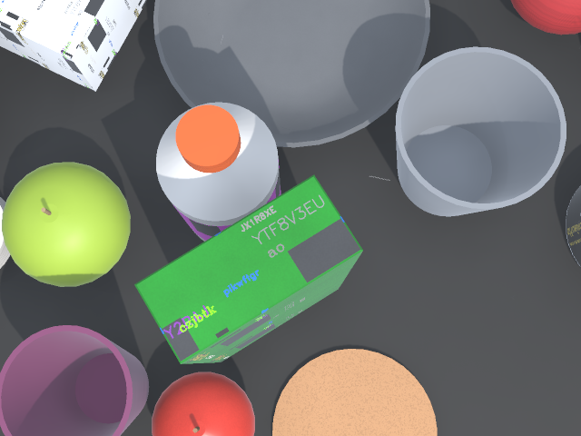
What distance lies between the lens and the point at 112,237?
439 millimetres

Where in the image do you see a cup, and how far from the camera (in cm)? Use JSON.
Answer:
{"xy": [70, 385], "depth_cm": 46.3}

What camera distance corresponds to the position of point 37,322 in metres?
0.482

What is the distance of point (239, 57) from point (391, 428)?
0.264m

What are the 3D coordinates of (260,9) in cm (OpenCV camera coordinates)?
(-2.1, -14.5, 51.8)

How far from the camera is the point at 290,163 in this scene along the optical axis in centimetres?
50.2

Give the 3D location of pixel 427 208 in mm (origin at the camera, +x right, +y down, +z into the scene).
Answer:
(86, -6, 476)

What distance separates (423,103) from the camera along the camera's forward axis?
1.497ft

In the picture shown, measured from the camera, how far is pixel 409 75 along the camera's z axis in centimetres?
47.3

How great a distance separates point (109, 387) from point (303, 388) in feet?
0.405

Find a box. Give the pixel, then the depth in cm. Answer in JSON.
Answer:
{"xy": [251, 275], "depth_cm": 31.1}

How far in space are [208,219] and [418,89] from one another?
0.474 feet

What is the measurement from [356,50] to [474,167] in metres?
0.112

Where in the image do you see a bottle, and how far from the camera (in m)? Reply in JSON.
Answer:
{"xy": [218, 166], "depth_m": 0.351}

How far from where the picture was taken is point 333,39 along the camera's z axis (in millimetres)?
514

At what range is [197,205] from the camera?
38.2 centimetres

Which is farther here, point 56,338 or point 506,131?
point 506,131

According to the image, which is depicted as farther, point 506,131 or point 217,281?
point 506,131

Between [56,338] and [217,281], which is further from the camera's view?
[56,338]

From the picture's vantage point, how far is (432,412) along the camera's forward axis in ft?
1.534
